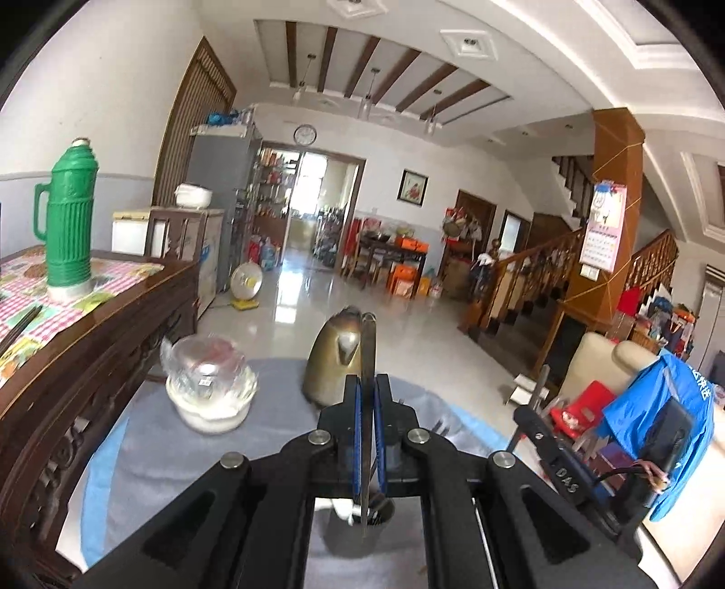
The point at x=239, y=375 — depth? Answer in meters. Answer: About 0.45 metres.
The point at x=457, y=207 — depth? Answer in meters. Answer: About 4.68 metres.
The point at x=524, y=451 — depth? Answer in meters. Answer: About 1.33 metres.
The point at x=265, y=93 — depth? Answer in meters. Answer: About 2.98 metres.
